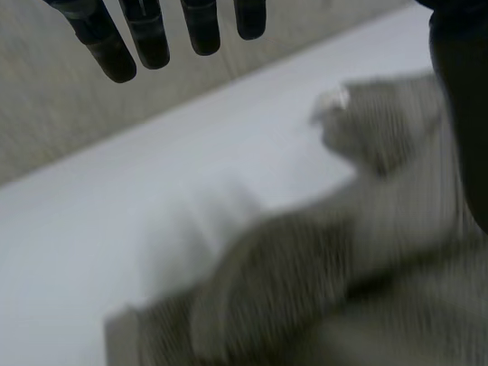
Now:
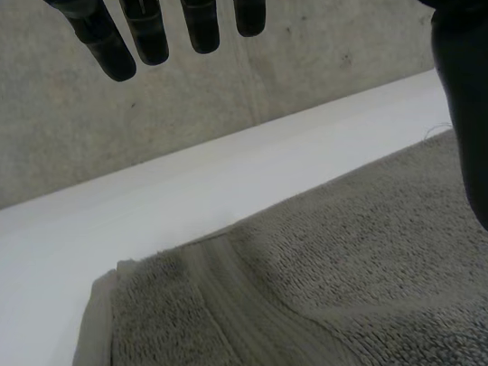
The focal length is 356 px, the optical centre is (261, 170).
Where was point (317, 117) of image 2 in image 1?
[298, 69]
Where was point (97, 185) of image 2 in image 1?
[73, 164]
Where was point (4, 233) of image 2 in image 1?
out of view
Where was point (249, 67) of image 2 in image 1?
[221, 18]
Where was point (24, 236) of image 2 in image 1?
[3, 229]
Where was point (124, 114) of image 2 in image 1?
[90, 83]
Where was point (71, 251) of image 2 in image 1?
[55, 245]
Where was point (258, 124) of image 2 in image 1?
[235, 80]
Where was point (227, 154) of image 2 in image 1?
[206, 120]
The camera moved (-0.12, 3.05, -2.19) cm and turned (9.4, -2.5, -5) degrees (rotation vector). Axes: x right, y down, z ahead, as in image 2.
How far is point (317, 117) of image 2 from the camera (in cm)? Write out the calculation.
Match in image 1: (298, 69)
Lens distortion: small
Without the rotation = (298, 69) rotated by (-9.4, 2.5, 5) degrees = (318, 133)
Shift in y = 133 − 117 = 16 px
Pixels from centre = 133 − 170 = -37 px
Depth = (focal length × move down − pixels from centre × move ahead) / shift = (356 × 3.05 − (-37) × (-2.19)) / 16 = (1085.8 − 81.03) / 16 = 1004.77 / 16 = 62.8 cm
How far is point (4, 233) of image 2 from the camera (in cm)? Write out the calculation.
Match in image 1: out of view, so can't triangulate
Depth by eye ≈ 45.5 cm
